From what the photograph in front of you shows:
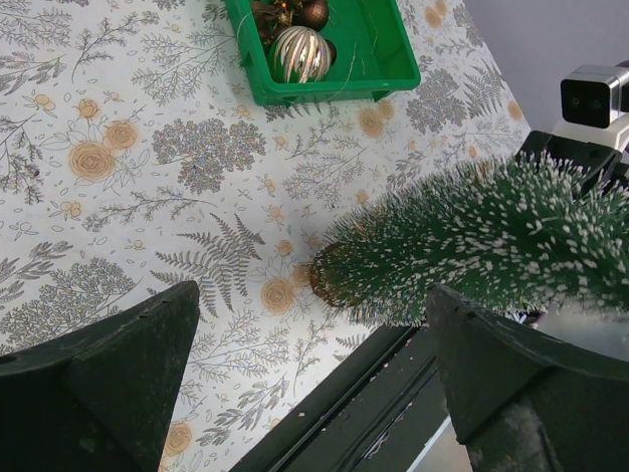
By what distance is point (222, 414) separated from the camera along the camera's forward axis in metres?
0.398

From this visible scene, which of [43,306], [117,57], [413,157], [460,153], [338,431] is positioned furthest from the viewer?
[460,153]

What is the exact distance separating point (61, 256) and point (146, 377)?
1.042ft

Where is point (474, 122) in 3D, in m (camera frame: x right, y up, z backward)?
(0.283, 0.201, -0.690)

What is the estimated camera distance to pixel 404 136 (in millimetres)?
599

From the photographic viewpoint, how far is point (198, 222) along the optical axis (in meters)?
0.425

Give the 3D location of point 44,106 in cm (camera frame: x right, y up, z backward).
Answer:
(-26.0, 12.5, -37.6)

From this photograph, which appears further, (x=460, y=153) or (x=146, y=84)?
(x=460, y=153)

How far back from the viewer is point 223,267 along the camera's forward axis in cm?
42.8

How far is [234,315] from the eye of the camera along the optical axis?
0.424m

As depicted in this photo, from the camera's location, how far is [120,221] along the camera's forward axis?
1.271 ft

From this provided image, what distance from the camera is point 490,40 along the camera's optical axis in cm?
77.1

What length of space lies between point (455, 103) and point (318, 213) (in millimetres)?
358

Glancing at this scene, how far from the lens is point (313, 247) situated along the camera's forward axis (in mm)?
487

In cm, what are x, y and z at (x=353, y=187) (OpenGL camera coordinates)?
(5.3, 6.6, -53.3)

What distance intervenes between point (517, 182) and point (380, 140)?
38.0 cm

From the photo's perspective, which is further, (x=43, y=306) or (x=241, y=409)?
(x=241, y=409)

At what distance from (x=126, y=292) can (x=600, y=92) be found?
44.5 centimetres

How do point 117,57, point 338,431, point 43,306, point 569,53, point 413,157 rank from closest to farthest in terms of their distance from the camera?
point 43,306 → point 117,57 → point 338,431 → point 413,157 → point 569,53

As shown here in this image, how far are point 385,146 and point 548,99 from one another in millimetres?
418

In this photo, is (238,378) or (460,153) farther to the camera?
(460,153)

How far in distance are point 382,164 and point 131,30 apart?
352 mm

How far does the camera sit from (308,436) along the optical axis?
1.439 ft
